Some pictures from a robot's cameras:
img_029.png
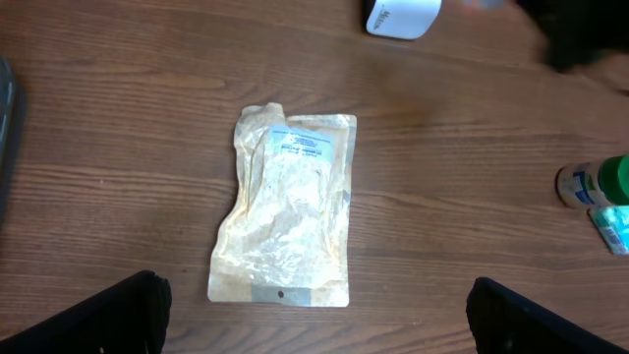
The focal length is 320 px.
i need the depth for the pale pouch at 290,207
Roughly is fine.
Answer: 0.35 meters
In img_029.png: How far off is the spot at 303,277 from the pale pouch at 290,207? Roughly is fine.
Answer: 0.08 meters
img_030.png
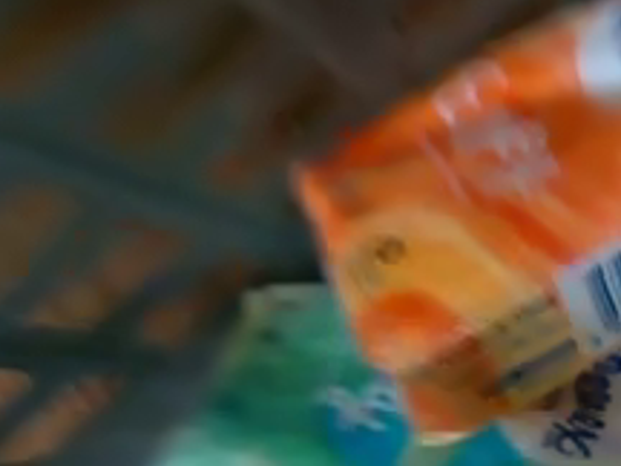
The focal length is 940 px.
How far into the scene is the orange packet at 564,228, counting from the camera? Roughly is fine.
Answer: 0.12 meters
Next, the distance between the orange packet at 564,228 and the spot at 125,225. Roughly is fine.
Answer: 0.07 meters
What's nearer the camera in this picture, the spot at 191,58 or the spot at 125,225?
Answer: the spot at 191,58
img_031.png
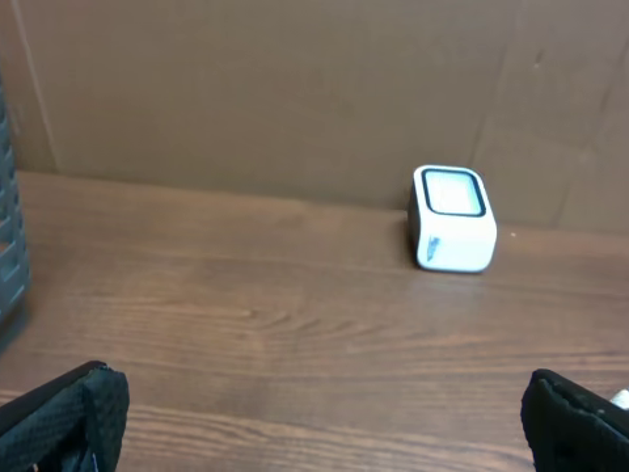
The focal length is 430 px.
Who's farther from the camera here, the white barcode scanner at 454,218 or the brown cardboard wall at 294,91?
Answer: the brown cardboard wall
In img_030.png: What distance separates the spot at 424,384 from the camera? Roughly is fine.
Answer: 0.12 meters
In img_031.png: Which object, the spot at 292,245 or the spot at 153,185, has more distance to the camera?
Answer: the spot at 153,185
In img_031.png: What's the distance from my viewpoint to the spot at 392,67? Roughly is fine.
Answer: 0.55 meters
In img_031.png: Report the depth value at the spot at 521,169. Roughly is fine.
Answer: 0.60 meters
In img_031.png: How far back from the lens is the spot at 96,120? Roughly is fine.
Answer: 0.65 meters
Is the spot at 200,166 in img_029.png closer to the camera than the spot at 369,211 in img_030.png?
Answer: no
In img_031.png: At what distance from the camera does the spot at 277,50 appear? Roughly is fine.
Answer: 0.56 meters
